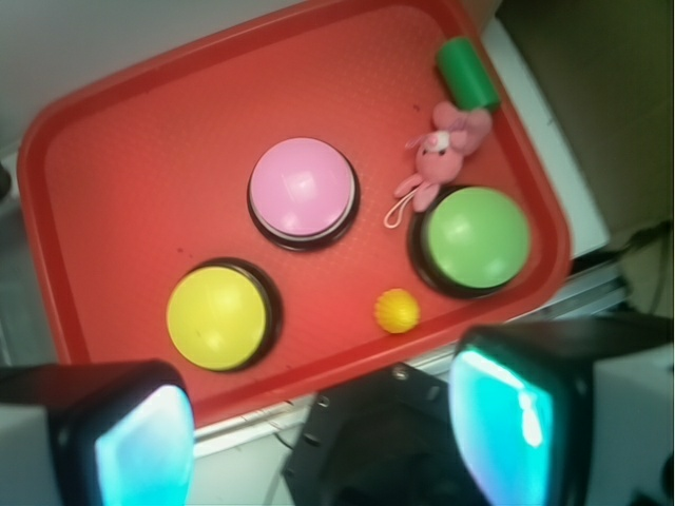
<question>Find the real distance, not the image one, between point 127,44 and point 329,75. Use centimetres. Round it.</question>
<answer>Roughly 18 centimetres in a straight line.</answer>
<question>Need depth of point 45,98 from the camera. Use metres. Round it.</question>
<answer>Estimated at 0.30 metres.</answer>
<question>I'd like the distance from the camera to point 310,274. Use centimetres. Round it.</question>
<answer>Looks like 28 centimetres.</answer>
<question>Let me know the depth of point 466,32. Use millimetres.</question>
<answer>277 millimetres or so.</answer>
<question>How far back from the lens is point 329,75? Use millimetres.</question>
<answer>Roughly 299 millimetres from the viewpoint.</answer>
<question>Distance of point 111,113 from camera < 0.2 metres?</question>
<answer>no</answer>
